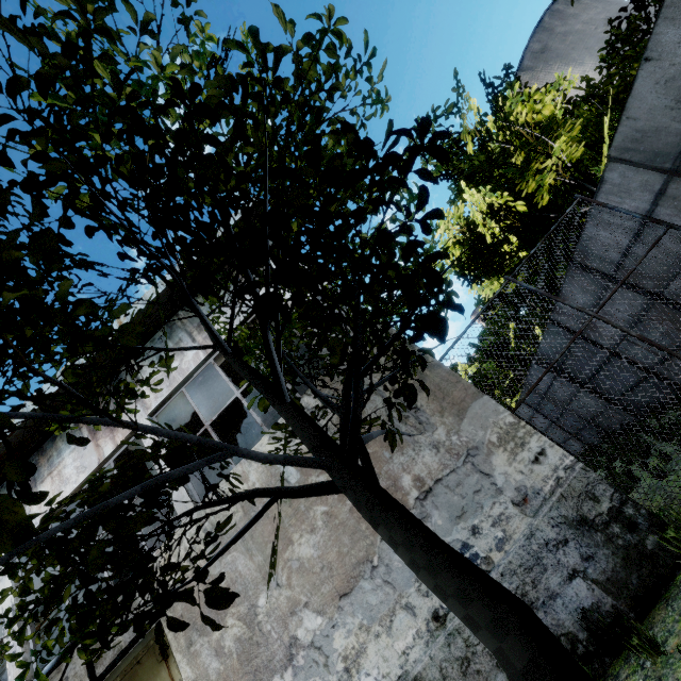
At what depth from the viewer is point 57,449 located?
8289 mm

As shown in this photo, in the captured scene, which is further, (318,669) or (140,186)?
(318,669)

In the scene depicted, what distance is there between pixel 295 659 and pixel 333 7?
755cm

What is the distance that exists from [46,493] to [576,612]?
18.2 ft

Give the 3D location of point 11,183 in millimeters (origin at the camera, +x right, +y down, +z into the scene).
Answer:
(-2131, -1016, 2203)

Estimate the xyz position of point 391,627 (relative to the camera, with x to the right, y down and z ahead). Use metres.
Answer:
(0.69, 3.91, 4.65)

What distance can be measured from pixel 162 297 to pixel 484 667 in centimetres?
917

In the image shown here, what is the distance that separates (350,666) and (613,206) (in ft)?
28.5

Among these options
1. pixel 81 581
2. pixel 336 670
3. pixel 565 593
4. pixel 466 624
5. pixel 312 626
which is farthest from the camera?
pixel 312 626

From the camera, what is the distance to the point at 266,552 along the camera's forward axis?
18.4 ft

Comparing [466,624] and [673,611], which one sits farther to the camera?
[673,611]

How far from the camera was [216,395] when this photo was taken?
38.9 feet

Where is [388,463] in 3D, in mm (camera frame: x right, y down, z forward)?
(793, 2013, 5578)

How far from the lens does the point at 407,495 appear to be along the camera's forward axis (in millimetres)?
5285

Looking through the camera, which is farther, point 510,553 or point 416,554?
point 510,553

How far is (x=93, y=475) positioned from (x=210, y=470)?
35.0 ft

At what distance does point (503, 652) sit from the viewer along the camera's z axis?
177 cm

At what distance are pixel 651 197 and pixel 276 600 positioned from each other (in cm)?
906

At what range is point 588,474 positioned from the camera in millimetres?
4645

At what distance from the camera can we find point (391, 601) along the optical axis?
477 centimetres

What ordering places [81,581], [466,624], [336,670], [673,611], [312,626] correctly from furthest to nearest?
1. [312,626]
2. [336,670]
3. [673,611]
4. [81,581]
5. [466,624]

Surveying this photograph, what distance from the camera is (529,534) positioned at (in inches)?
180

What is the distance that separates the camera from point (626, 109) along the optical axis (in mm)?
5004
